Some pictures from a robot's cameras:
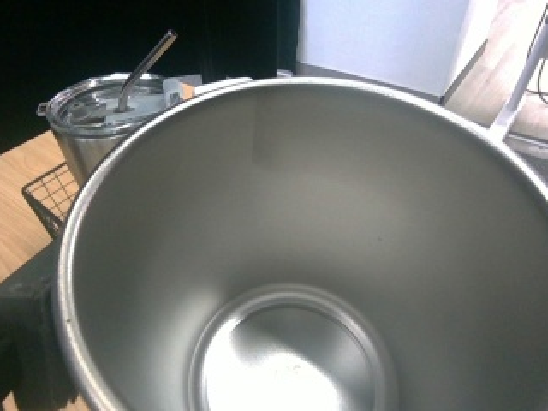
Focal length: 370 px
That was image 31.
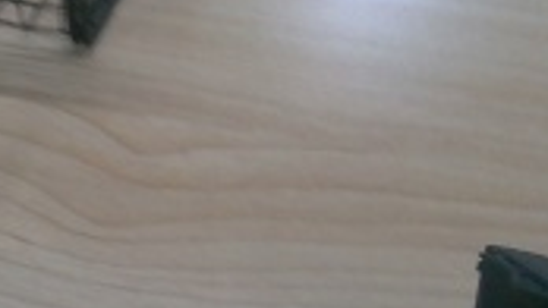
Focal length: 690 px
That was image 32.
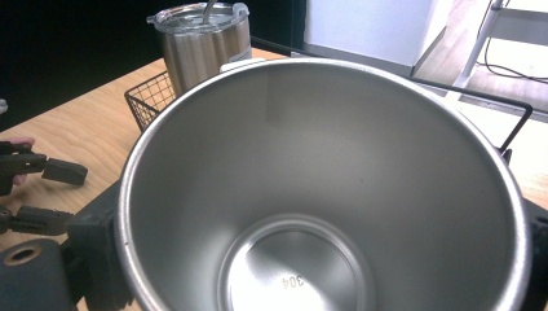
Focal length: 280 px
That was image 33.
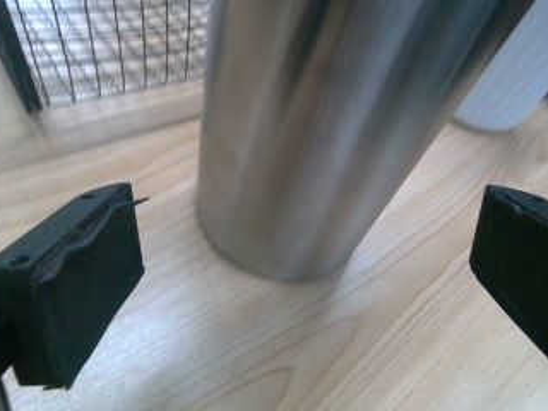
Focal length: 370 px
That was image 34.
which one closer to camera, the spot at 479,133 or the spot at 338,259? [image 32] the spot at 338,259
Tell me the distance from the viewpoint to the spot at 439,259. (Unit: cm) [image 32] 17.0 cm
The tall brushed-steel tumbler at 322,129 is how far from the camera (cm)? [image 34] 10.6 cm
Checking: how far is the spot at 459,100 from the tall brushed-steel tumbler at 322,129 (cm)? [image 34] 4.2 cm
